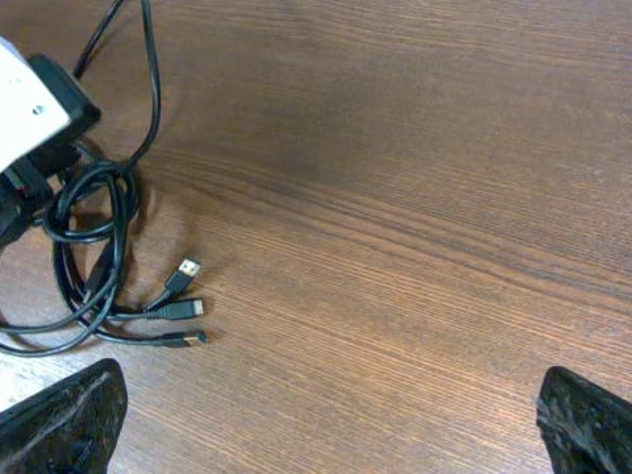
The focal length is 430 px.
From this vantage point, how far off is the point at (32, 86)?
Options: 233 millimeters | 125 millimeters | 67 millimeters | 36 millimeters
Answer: 233 millimeters
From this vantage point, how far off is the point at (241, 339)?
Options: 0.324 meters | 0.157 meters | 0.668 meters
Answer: 0.324 meters
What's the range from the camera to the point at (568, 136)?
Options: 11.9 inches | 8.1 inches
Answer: 11.9 inches
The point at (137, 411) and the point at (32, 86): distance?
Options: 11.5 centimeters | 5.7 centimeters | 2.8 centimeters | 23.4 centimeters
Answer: 23.4 centimeters
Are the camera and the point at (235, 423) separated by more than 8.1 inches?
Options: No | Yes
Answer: Yes
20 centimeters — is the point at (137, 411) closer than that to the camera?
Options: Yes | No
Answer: No
